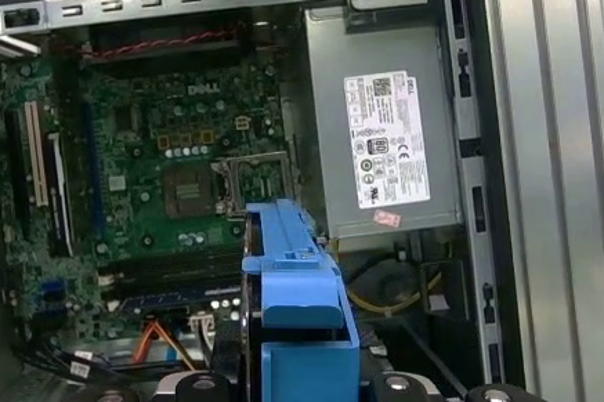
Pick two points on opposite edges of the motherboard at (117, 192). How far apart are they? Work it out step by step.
True span ≈ 24.5 cm
Edges: (0, 204), (293, 176)
Span in pixels = √((293 − 0)² + (204 − 176)²) = 294 px
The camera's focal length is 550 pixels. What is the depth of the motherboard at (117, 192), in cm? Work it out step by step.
Distance = focal length × true span ÷ span in pixels = 550 × 24.5 ÷ 294 = 45.8 cm
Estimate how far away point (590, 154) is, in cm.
48.9
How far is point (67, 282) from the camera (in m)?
0.46
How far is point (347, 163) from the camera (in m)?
0.32
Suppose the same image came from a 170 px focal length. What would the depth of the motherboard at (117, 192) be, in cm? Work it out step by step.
Distance = focal length × true span ÷ span in pixels = 170 × 24.5 ÷ 294 = 14.2 cm
